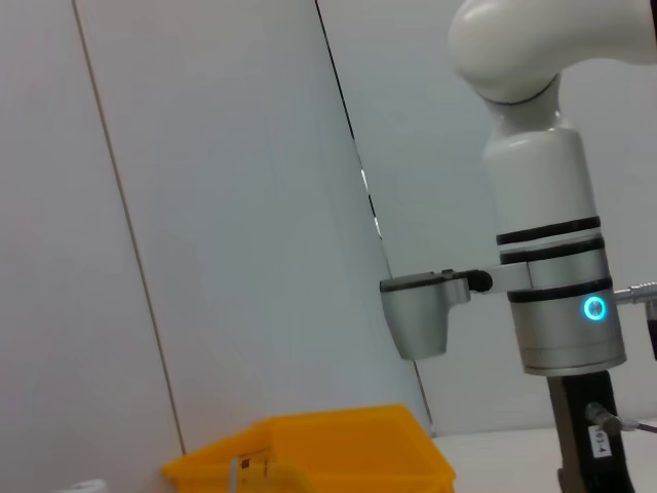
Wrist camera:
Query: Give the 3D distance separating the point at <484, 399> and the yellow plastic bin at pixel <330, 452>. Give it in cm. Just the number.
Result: 31.6
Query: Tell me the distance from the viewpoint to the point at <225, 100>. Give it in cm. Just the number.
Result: 75.0
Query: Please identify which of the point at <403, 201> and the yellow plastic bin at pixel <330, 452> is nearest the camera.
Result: yellow plastic bin at pixel <330, 452>
